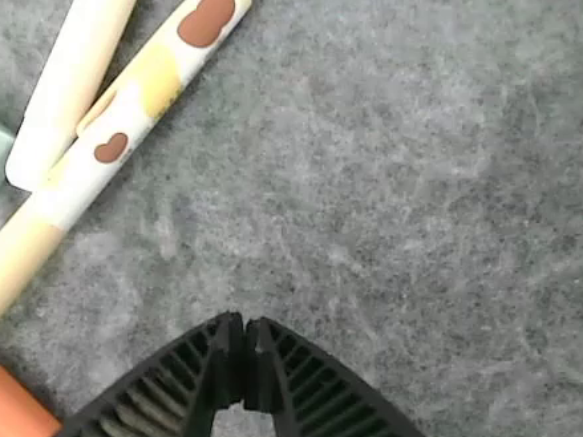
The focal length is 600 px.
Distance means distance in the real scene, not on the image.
the spot at pixel column 280, row 80 → the spot at pixel column 446, row 340 length: 7.3cm.
the spot at pixel column 446, row 340 depth (from camera): 13.4cm.
distance between the spot at pixel column 21, row 97 and the spot at pixel column 497, row 344: 12.8cm.
the spot at pixel column 497, row 344 camera range: 13.3cm.
est. distance the spot at pixel column 581, row 207 to the spot at pixel column 541, row 0: 5.1cm.
the spot at pixel column 280, row 80 z-depth: 14.7cm.
